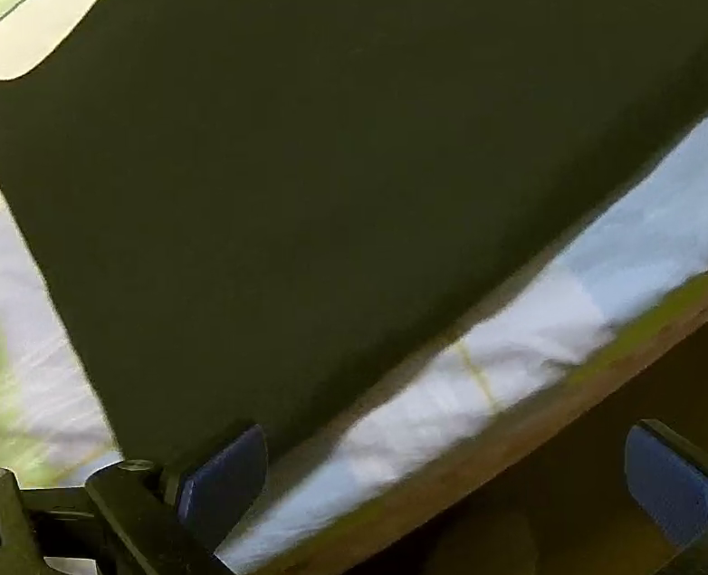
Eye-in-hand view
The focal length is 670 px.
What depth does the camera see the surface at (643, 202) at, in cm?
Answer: 34.1 centimeters
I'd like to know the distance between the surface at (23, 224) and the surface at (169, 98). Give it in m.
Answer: 0.119 meters
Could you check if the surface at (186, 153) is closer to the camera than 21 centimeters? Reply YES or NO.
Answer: NO
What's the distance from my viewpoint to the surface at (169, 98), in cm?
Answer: 39.3 centimeters
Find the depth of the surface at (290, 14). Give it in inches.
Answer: 15.8 inches
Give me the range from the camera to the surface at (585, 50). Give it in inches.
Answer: 14.1 inches
